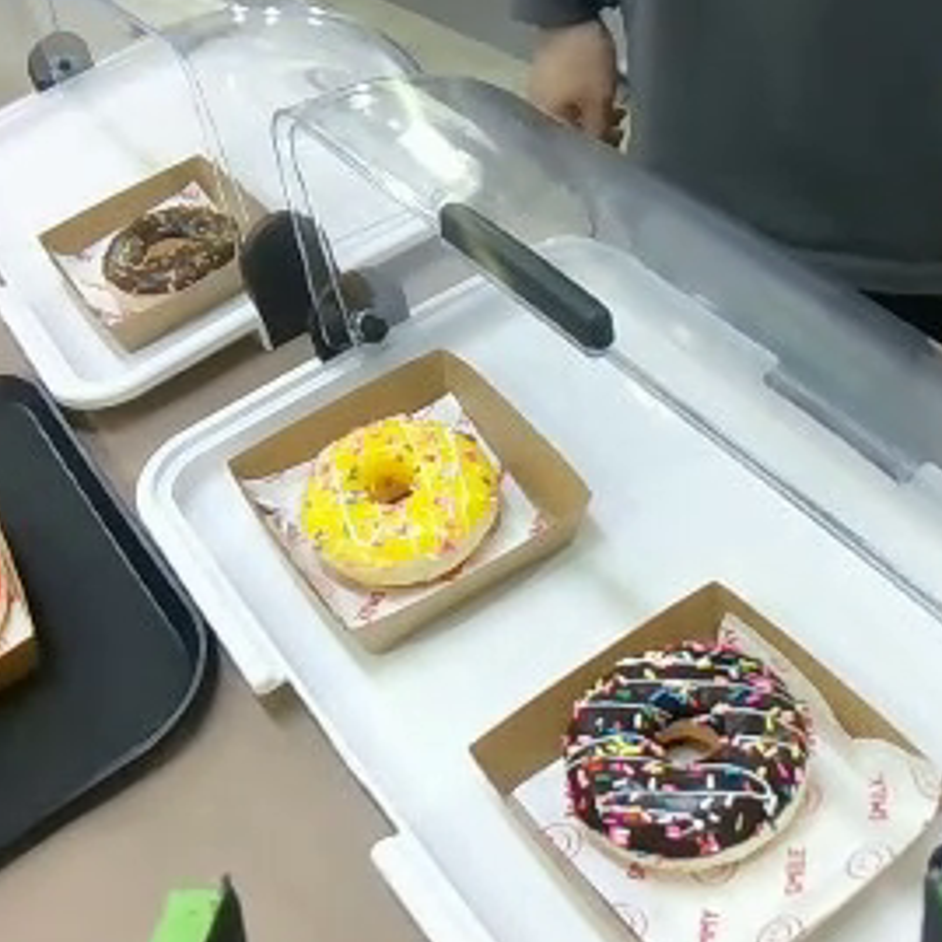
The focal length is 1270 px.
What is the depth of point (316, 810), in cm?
51.4
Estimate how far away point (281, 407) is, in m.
0.660
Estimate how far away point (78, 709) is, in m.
0.571
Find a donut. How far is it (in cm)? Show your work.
Position in the image: (684, 751)
Edges: (565, 754), (807, 754)
Size in the image = 807 − 565 = 242 px
Physical size ≈ 9.1 cm
Distance = focal length × physical size / size in the image = 1270 × 9.1 / 242 = 47.8 cm
